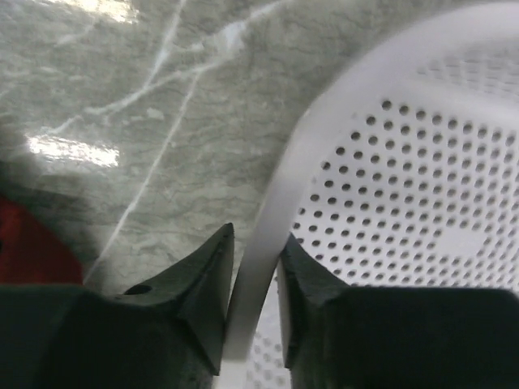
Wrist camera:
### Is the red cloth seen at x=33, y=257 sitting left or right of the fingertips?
left

